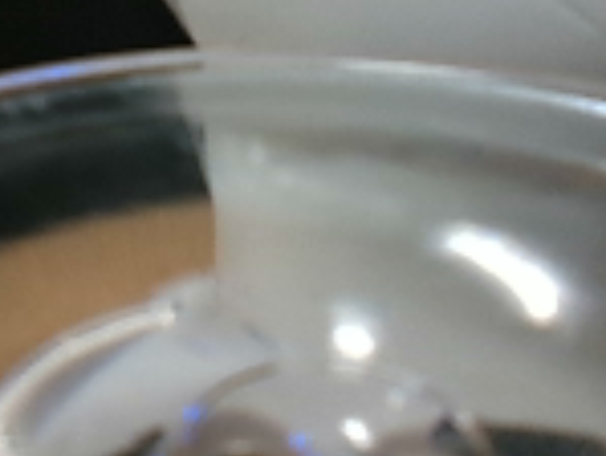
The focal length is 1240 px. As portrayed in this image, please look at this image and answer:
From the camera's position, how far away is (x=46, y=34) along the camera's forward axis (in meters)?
0.578

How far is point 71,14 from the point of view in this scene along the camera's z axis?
22.62 inches

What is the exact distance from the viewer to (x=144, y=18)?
58.0cm

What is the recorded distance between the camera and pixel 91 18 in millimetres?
577
